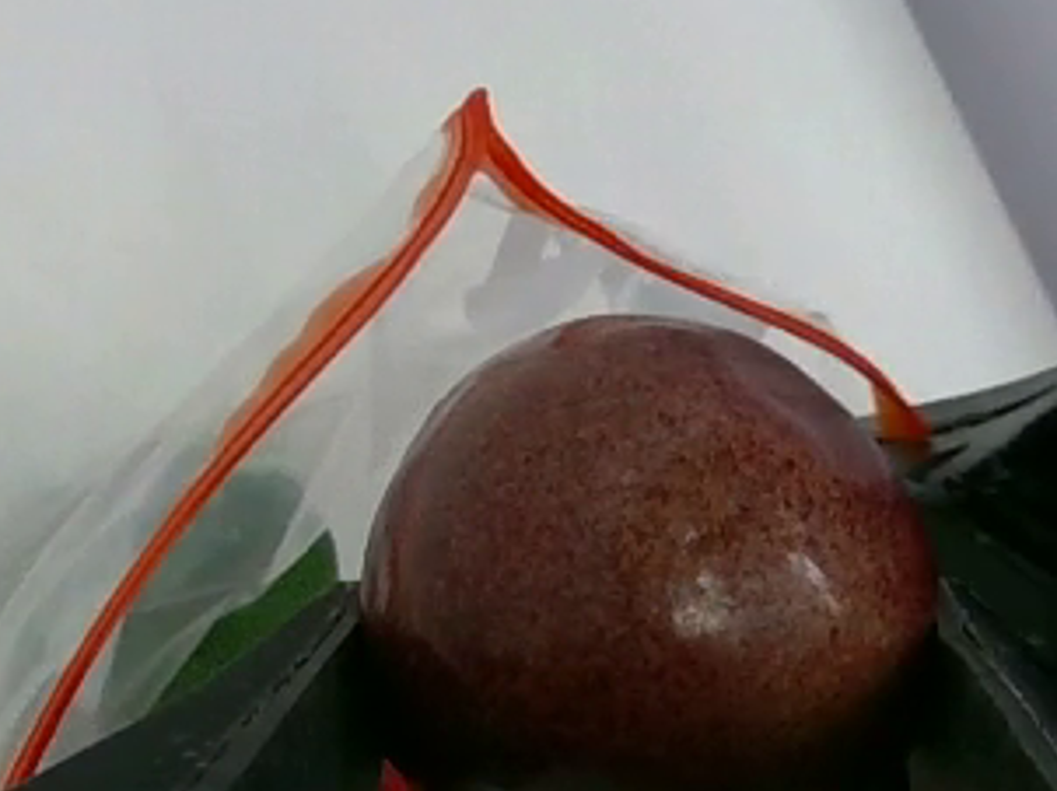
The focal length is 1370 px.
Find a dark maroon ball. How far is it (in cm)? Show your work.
Location: (617, 530)
Endpoints: (377, 519), (903, 689)
Span in pixels = sqrt((903 - 377)^2 + (689 - 519)^2) = 553 px
True span ≈ 5.2 cm
Depth = focal length * true span / span in pixels = 1370 * 5.2 / 553 = 12.9 cm
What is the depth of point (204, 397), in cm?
36.7
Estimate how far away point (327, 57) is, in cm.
45.0
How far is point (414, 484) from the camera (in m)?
0.130
